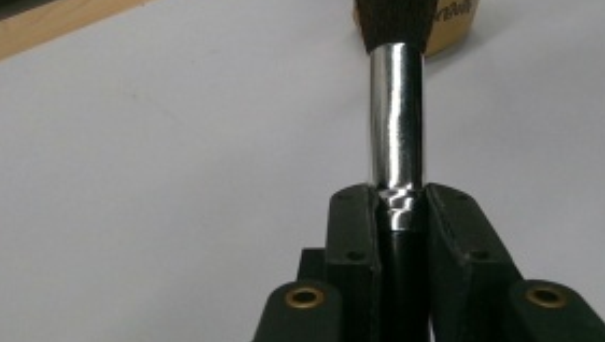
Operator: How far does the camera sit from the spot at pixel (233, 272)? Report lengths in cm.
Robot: 22 centimeters.
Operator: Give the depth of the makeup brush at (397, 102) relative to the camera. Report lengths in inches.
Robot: 4 inches.
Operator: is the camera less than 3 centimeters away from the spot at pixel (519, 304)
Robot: No.
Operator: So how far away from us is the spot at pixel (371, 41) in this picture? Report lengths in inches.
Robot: 4 inches.
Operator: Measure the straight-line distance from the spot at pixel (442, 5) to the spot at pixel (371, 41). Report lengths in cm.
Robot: 21 centimeters.
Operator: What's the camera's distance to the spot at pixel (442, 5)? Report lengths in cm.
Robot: 28 centimeters.
